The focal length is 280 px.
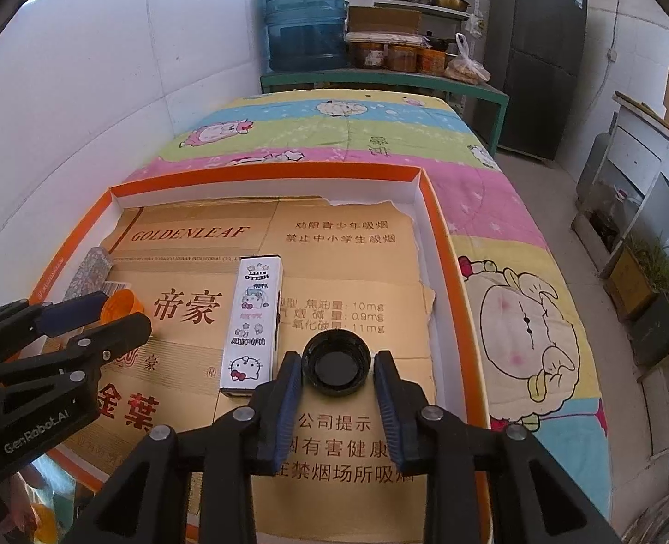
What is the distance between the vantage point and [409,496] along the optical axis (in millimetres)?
87

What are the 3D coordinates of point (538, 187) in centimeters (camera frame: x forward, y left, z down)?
(131.0, -120.2, -52.2)

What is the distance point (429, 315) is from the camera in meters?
0.14

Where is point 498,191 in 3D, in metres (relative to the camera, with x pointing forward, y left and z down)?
(0.244, -0.165, -0.084)

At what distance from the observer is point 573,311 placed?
14.7 cm

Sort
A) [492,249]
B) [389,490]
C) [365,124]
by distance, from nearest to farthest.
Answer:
1. [389,490]
2. [492,249]
3. [365,124]

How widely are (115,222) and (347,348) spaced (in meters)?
0.27

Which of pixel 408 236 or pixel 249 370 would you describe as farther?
pixel 408 236

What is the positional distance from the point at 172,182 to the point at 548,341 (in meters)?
0.31

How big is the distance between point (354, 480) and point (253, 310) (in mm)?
92

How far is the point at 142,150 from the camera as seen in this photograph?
345 millimetres

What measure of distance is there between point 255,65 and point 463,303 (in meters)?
0.92

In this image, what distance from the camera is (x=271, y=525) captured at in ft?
0.26

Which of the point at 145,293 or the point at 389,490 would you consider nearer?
the point at 389,490

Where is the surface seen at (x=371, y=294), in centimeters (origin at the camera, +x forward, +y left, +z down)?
(15.6, -2.1, 1.2)

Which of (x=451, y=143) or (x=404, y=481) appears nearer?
(x=404, y=481)

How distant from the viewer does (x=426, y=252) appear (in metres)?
0.17

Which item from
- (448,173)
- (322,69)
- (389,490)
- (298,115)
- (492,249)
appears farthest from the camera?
(322,69)

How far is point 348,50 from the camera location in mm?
738

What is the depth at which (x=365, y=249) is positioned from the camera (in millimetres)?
181

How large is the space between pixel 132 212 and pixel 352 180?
221mm

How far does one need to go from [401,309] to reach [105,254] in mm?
218

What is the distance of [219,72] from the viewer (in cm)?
51.2
